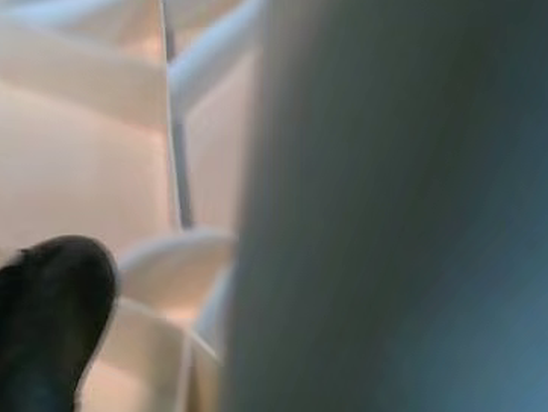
Input: Estimate how far from the lens the spot at x=492, y=90 is. In cm, please. Reply in plain English.
Output: The camera sees the spot at x=492, y=90 at a depth of 6 cm.
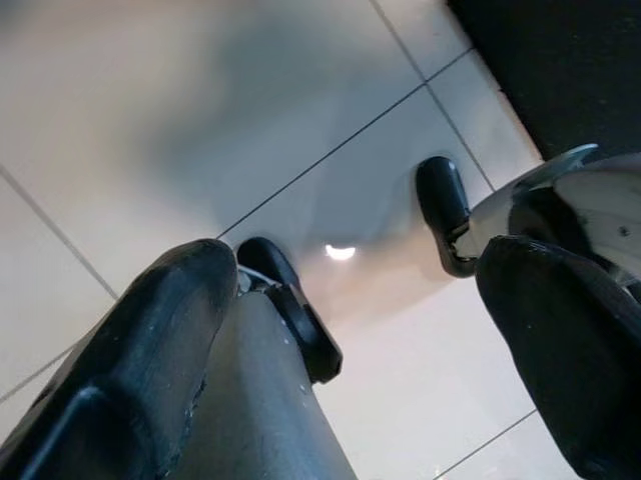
Input: Estimate how far from the lens the spot at x=352, y=15 is. In cm, please. Reply in plain English.
Output: The camera sees the spot at x=352, y=15 at a depth of 58 cm.
